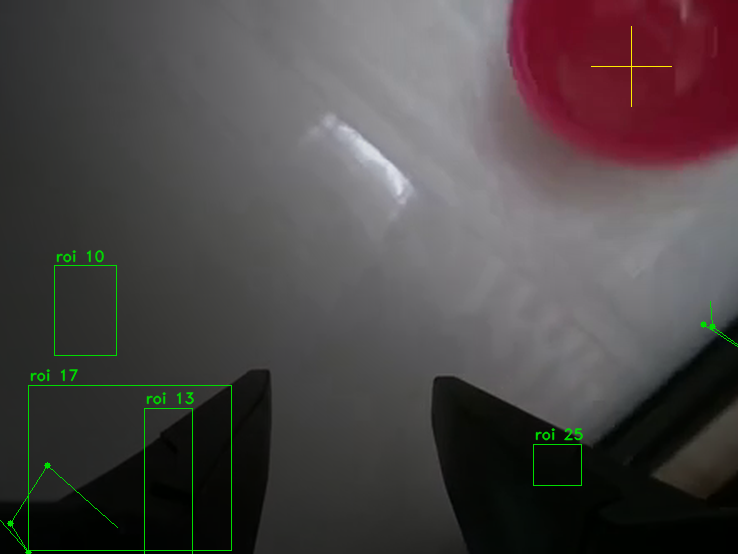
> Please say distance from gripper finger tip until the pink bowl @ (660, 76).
231 millimetres.
